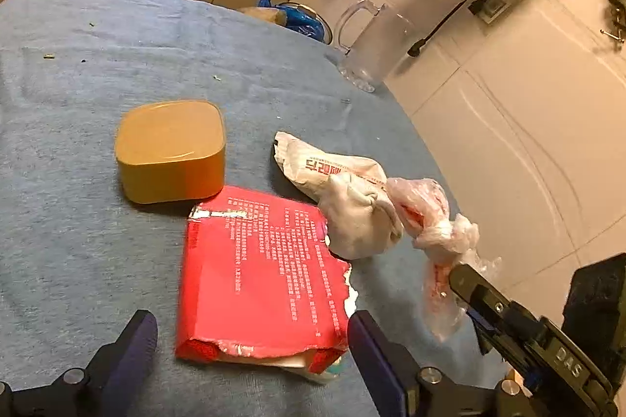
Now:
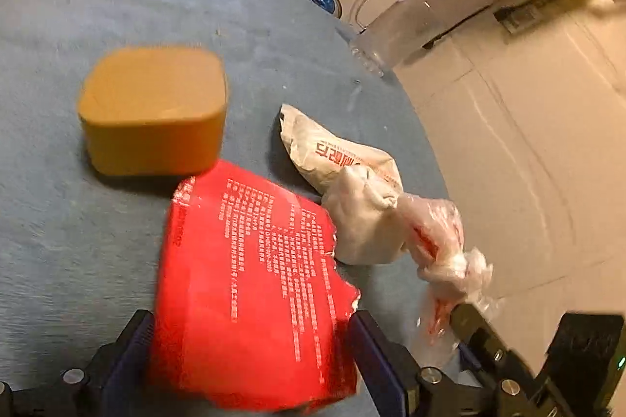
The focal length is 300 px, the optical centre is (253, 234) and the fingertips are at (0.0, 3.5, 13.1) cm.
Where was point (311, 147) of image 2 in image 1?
[301, 164]
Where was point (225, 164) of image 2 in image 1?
[229, 187]
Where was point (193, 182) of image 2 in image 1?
[203, 204]
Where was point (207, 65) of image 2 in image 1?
[208, 113]
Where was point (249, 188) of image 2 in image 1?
[251, 202]
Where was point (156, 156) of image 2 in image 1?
[175, 186]
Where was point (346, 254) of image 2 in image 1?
[342, 249]
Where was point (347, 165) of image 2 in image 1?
[333, 174]
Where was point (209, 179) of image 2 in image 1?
[217, 200]
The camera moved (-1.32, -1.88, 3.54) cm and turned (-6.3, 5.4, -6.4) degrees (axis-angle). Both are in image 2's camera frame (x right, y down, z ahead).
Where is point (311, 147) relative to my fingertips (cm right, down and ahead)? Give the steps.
Same point in image 1: (301, 164)
Lens distortion: small
Without the rotation = (301, 164) rotated by (6.3, -5.4, 6.4) degrees = (283, 134)
Shift in x = 283 - 311 = -28 px
Pixels from centre = 283 - 253 = 30 px
Depth = (focal length * move right - pixels from centre * move ahead) / shift = (300 * (-1.32) - 30 * 3.54) / (-28) = (-396 - 106.2) / (-28) = -502.2 / (-28) = 17.9 cm
Right of the camera: about 3.6 cm
Down from the camera: about -5.4 cm
Offset = (right, down, depth) - fingertips = (3.6, -5.4, 17.9) - (0.0, 3.5, 13.1) = (3.6, -8.9, 4.8) cm
If I closed now, would that point be between the fingertips? no
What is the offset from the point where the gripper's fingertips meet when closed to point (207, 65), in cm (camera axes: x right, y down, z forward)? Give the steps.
Same point in image 1: (208, 113)
Lens distortion: too large to triangulate
Depth by eye: about 12.4 cm
Right of the camera: about -2.2 cm
Down from the camera: about -8.0 cm
Offset = (right, down, depth) - fingertips = (-2.2, -8.0, 12.4) - (0.0, 3.5, 13.1) = (-2.2, -11.5, -0.7) cm
If I closed now, would that point be between the fingertips? no
